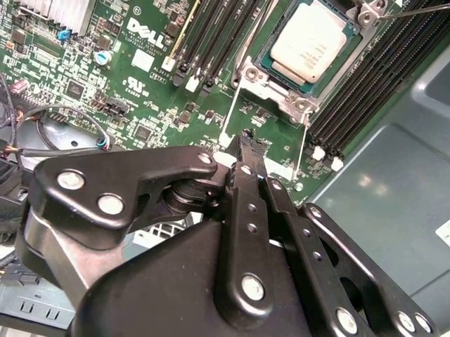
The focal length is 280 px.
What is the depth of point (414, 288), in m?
0.15
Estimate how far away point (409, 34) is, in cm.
19.6
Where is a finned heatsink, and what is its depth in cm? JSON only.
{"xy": [71, 14], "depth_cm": 17.5}
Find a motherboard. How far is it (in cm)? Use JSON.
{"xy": [74, 50], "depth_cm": 19.5}
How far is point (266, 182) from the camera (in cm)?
12.8
